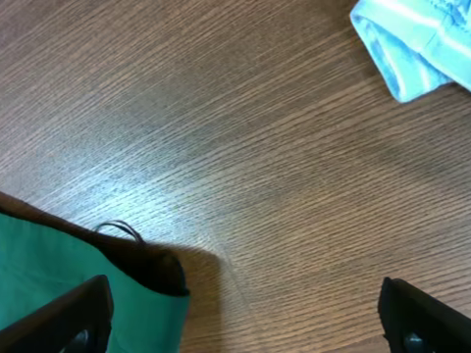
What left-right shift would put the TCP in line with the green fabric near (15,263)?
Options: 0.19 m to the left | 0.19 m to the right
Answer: 0.19 m to the left
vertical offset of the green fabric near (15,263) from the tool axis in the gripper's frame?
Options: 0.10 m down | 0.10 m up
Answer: 0.10 m down
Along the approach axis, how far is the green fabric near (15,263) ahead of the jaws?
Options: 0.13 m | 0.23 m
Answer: 0.13 m
